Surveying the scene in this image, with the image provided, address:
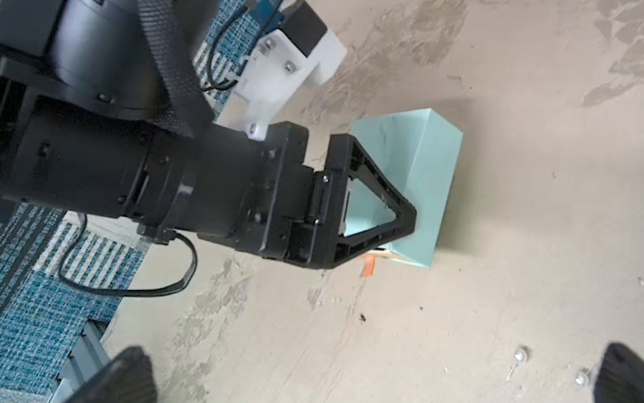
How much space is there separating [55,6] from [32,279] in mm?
640

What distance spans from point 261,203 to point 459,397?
0.559 feet

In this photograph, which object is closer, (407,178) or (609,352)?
(609,352)

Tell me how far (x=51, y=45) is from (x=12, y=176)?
0.056 metres

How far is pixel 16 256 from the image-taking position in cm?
69.7

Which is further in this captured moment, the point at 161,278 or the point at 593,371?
the point at 161,278

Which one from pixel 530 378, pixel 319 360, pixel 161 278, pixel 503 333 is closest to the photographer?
pixel 530 378

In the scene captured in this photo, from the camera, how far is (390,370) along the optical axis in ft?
1.123

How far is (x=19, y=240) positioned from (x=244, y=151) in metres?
0.580

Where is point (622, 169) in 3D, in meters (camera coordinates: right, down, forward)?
(0.189, -0.018, 0.267)

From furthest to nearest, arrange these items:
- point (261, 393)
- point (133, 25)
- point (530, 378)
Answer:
point (261, 393)
point (530, 378)
point (133, 25)

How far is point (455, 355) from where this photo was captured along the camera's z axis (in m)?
0.310

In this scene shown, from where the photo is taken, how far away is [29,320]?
2.375 ft

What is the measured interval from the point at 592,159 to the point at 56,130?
0.301 metres

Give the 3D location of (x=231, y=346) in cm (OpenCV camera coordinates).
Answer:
(-8.5, 12.8, 48.9)

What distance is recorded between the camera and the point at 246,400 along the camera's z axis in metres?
0.442

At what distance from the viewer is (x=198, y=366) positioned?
51.5 cm

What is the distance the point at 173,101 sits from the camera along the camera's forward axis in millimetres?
204

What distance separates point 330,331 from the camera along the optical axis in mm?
398

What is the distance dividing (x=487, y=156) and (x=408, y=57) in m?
0.163

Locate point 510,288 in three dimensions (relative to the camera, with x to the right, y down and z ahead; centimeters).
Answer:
(12.4, 5.1, 29.6)

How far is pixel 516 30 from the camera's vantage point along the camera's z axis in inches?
14.39

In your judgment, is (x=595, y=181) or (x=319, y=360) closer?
(x=595, y=181)
